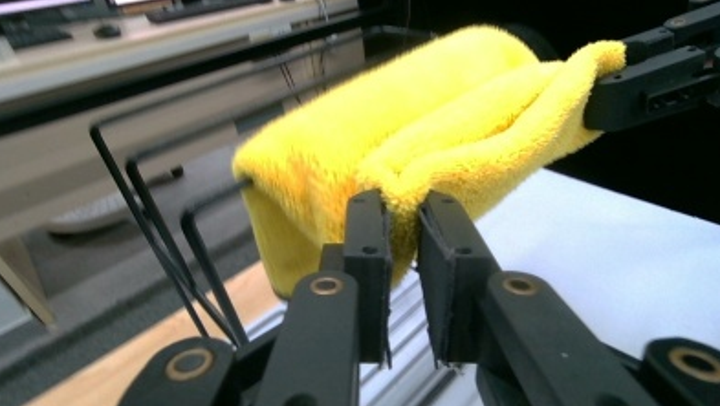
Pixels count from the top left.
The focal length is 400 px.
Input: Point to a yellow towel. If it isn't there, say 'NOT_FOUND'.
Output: (429, 127)
